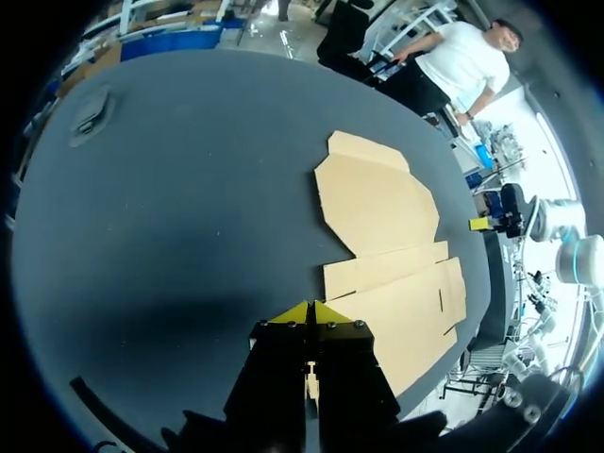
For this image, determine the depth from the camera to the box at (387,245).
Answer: ~25.2 cm
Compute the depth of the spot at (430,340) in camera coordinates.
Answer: ~25.7 cm
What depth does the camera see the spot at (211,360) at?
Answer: ~12.8 cm
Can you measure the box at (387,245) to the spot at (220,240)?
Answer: ~20.3 cm
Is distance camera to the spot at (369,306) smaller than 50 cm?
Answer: yes
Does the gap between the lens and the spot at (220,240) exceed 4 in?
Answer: yes
